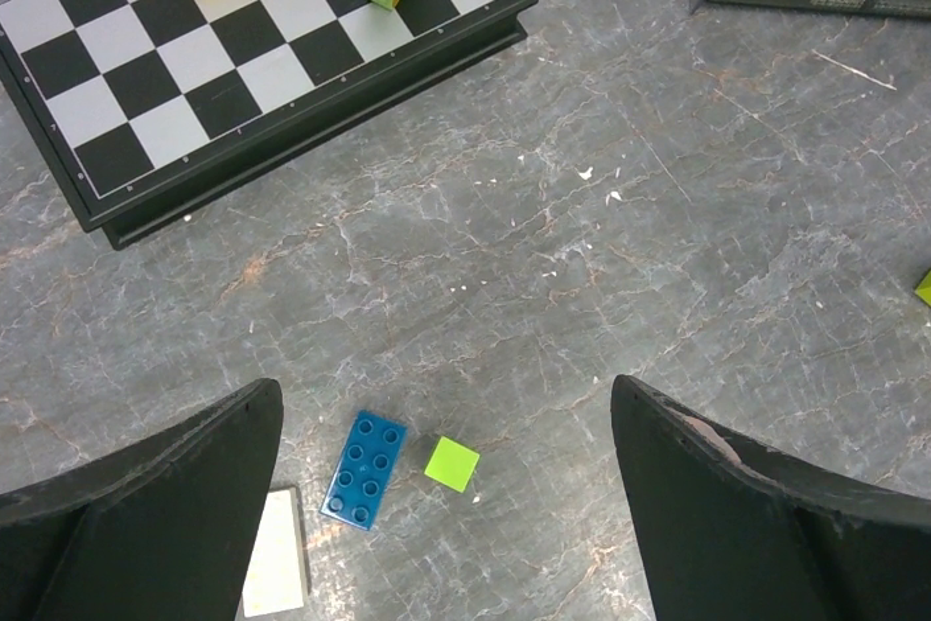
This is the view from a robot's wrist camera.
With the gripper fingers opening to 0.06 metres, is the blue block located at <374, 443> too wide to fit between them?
no
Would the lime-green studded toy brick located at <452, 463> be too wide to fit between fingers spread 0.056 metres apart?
no
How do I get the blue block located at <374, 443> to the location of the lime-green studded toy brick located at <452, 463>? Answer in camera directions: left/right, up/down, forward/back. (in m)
0.046 to the right / 0.009 down / 0.013 back
